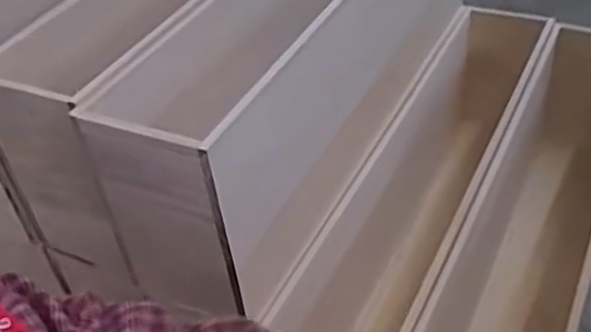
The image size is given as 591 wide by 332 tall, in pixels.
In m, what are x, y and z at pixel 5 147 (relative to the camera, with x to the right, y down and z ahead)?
(-0.238, -0.015, 0.570)

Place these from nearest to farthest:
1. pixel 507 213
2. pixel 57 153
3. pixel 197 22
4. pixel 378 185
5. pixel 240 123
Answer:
pixel 240 123
pixel 57 153
pixel 197 22
pixel 378 185
pixel 507 213

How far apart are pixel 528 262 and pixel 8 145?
0.633 m

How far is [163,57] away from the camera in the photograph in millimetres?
585

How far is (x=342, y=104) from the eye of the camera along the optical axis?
62.4cm

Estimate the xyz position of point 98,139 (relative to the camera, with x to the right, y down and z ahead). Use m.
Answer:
(-0.142, -0.020, 0.500)

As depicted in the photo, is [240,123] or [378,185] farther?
[378,185]

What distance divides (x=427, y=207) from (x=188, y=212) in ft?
1.607

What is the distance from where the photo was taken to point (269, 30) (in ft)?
2.222

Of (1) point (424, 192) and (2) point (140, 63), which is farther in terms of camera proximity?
(1) point (424, 192)

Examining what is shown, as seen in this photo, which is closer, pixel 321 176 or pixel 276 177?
pixel 276 177

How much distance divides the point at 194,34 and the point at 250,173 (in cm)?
16.3

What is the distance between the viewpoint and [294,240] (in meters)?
0.604

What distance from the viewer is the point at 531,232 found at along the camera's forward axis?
0.893 metres

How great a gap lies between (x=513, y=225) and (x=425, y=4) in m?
0.308

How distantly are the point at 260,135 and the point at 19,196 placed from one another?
25.9 cm

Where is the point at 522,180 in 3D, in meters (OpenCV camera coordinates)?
(0.298, 0.019, 0.897)

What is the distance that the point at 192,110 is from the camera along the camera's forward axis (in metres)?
0.706

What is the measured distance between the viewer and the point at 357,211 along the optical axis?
0.730 m

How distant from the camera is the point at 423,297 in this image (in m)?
0.595

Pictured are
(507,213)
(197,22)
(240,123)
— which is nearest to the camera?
(240,123)

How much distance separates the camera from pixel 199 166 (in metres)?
0.466

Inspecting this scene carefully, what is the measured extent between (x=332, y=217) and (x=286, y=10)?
209 millimetres
